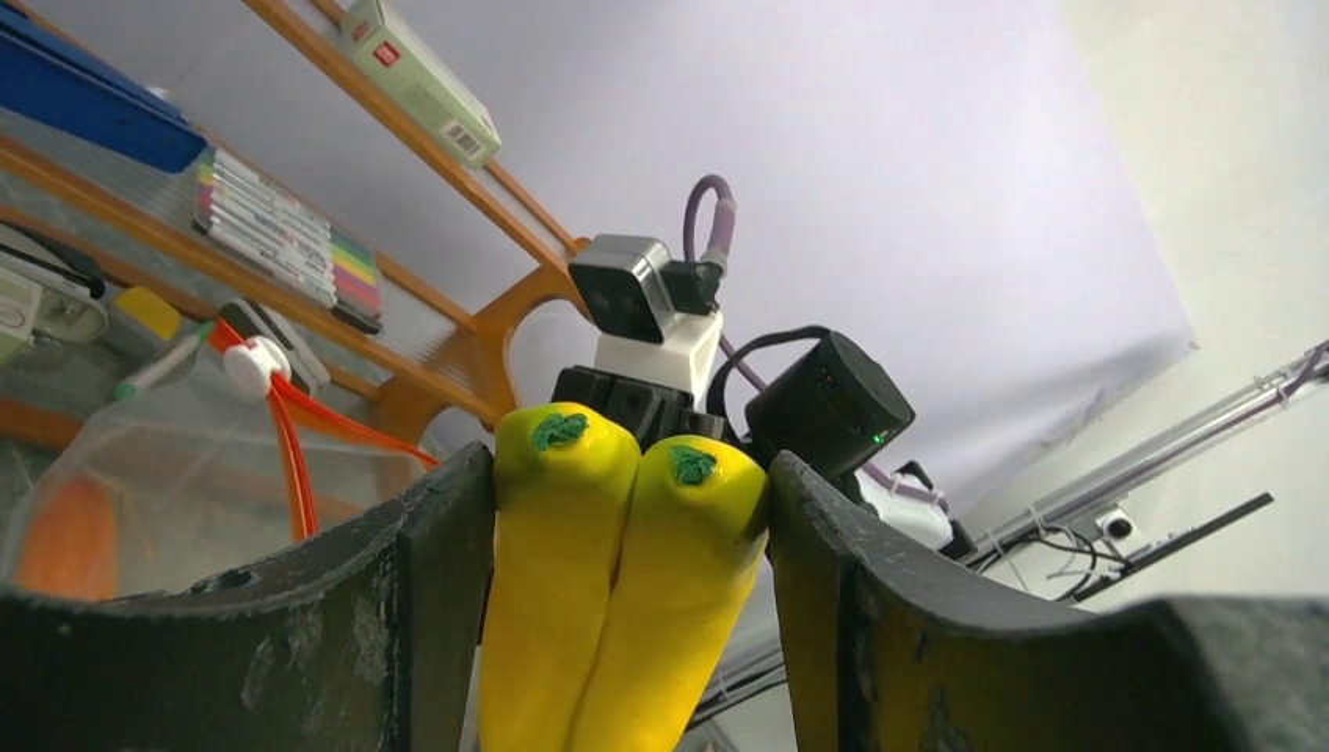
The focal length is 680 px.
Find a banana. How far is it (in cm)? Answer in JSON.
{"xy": [695, 533], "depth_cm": 13.0}
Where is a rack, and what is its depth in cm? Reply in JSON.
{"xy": [422, 368], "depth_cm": 55.6}
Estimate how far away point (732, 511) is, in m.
0.13
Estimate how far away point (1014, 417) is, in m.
0.85
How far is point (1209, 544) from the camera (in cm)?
86.1
